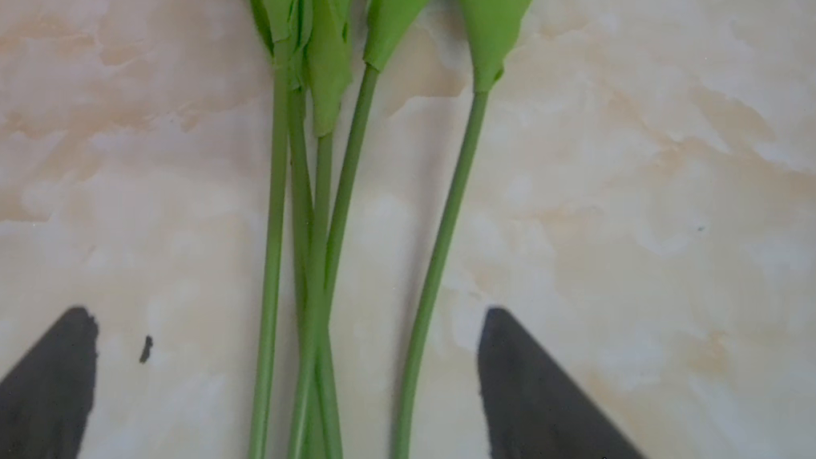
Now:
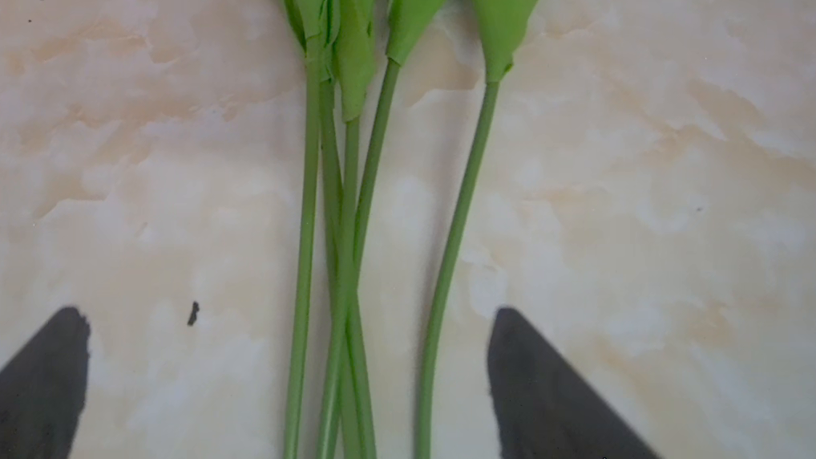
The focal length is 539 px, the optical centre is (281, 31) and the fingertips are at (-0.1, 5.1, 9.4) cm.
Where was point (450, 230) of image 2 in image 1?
[433, 253]
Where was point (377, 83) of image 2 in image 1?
[353, 92]
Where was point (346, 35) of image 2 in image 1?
[319, 38]
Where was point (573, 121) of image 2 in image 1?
[566, 132]
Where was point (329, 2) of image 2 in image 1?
[300, 1]
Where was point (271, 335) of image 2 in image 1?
[232, 371]
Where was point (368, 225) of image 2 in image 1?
[341, 249]
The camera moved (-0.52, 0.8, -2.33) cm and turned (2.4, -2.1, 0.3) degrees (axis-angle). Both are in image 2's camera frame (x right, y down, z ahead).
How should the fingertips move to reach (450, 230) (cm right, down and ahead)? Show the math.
In image 1: (433, 253)
Lens distortion: small
Without the rotation = (433, 253) rotated by (-2.4, 2.1, -0.3) degrees = (459, 282)
Parallax in y = 282 - 230 = 52 px
Pixels from centre = 282 - 31 = 251 px
Depth = (focal length * move down - pixels from centre * move ahead) / parallax = (539 * 0.8 - 251 * (-2.33)) / 52 = (431.2 - (-584.83)) / 52 = 1016.03 / 52 = 19.5 cm
Right of the camera ~ 6.2 cm
Down from the camera ~ 6.8 cm
From the fingertips = (right, down, depth) - fingertips = (6.2, 6.8, 19.5) - (-0.1, 5.1, 9.4) = (6.3, 1.7, 10.1) cm
Between the fingers? no
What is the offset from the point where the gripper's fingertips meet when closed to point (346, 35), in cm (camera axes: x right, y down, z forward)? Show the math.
In image 1: (319, 38)
Lens distortion: small
Without the rotation = (319, 38) rotated by (-2.4, 2.1, -0.3) degrees = (339, 60)
Parallax in y = 60 - 35 = 25 px
Pixels from centre = 60 - 31 = 29 px
Depth = (focal length * move down - pixels from centre * move ahead) / parallax = (539 * 0.8 - 29 * (-2.33)) / 25 = (431.2 - (-67.57)) / 25 = 498.77 / 25 = 20.0 cm
Right of the camera = (x - centre x) * depth / focal length = (346 - 281) * 20.0 / 539 = 2.4 cm
Down from the camera = (y - centre y) * depth / focal length = (35 - 31) * 20.0 / 539 = 0.1 cm
From the fingertips = (right, down, depth) - fingertips = (2.4, 0.1, 20.0) - (-0.1, 5.1, 9.4) = (2.5, -5.0, 10.6) cm
Between the fingers? no
